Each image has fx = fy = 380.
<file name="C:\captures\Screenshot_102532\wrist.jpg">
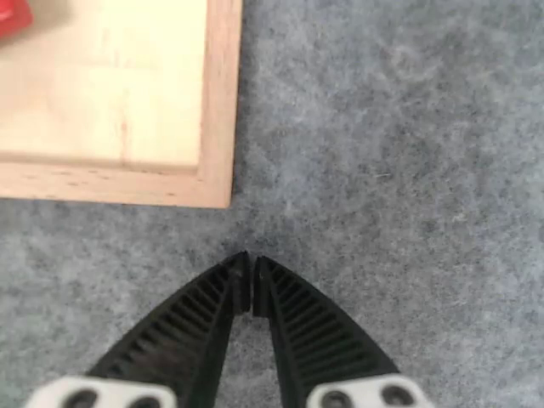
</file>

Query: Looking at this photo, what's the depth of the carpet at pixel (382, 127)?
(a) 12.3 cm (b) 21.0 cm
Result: a
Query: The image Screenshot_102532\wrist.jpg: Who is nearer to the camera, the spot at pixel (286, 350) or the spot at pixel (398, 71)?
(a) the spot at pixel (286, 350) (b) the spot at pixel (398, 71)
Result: a
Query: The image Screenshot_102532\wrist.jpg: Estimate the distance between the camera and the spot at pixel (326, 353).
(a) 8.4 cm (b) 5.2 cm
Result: a
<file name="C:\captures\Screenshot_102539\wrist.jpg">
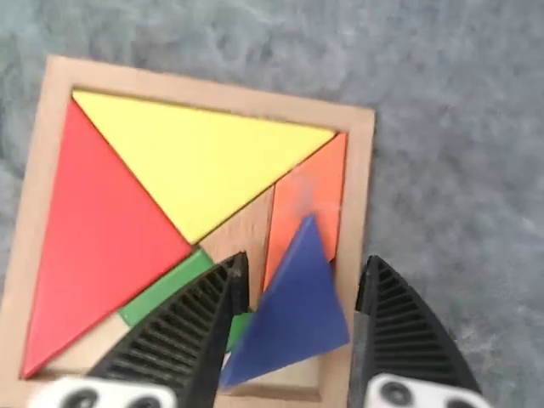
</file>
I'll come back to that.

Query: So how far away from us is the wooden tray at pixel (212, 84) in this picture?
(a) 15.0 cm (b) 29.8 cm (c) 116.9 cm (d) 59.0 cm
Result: a
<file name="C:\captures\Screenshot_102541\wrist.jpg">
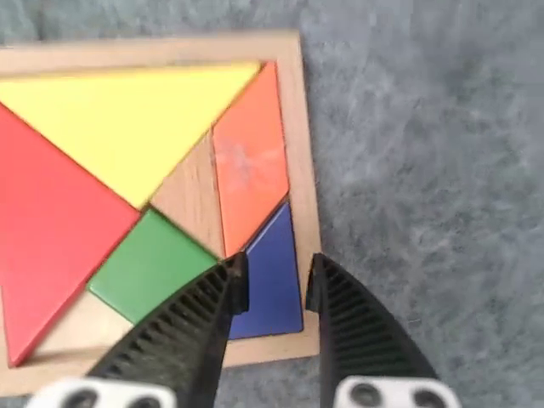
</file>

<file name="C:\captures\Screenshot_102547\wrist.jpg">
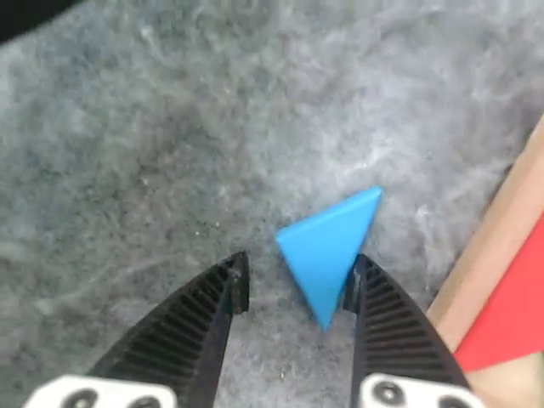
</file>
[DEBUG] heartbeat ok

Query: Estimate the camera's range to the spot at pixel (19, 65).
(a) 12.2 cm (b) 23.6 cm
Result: a
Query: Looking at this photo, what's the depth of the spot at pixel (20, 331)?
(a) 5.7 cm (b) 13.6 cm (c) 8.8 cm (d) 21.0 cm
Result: b
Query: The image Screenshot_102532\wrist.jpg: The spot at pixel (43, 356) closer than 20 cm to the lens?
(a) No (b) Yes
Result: b
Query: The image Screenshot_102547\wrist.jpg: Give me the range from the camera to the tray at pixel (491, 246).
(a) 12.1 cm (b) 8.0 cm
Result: a
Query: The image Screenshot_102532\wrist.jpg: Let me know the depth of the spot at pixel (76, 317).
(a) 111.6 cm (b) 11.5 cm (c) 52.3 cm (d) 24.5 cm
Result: b
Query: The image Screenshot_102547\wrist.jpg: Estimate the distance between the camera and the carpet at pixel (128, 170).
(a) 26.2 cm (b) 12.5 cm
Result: b
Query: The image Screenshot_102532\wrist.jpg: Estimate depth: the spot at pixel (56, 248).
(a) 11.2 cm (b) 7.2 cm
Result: a
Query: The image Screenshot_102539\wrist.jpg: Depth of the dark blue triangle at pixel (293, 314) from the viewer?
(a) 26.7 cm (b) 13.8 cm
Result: b
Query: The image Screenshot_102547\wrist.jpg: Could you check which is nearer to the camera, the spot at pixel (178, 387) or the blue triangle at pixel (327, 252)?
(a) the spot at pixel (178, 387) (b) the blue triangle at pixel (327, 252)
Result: a
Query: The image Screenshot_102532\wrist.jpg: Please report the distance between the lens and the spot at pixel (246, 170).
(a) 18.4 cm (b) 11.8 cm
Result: b
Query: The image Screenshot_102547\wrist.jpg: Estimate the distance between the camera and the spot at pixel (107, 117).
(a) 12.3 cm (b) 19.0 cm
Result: a
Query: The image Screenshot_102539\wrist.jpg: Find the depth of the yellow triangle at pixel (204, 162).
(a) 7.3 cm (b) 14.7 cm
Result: b
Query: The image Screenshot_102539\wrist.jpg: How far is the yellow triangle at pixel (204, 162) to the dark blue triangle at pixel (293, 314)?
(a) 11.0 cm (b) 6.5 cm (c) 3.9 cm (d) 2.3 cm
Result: b
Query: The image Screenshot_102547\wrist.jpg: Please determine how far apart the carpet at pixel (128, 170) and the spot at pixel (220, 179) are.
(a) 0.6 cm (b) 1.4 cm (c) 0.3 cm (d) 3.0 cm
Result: d
